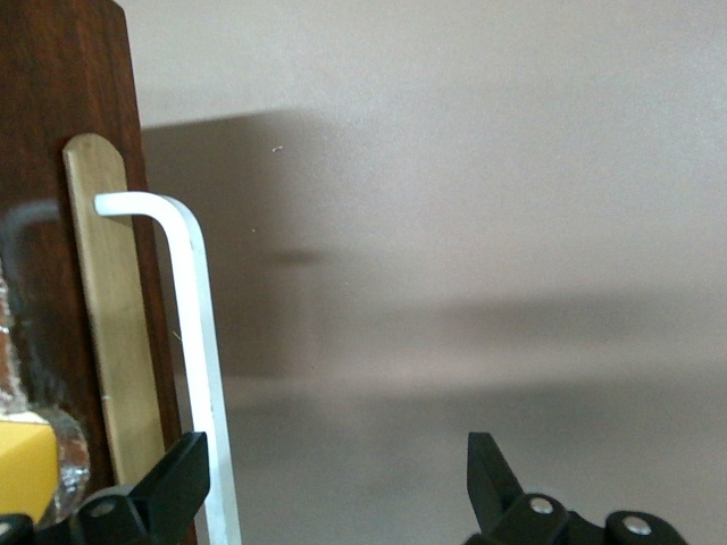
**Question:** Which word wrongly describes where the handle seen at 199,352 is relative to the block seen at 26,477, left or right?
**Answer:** Left

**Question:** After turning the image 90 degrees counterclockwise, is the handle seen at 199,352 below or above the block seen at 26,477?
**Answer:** Above

